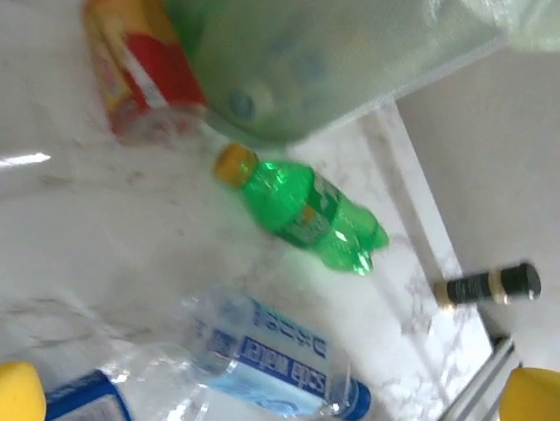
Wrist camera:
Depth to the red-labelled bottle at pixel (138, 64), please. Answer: Approximately 28.5 centimetres
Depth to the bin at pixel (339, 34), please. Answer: Approximately 28.4 centimetres
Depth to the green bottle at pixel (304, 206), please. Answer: Approximately 35.1 centimetres
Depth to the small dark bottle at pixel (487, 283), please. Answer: Approximately 50.4 centimetres
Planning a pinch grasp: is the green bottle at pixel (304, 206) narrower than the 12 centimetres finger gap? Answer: Yep
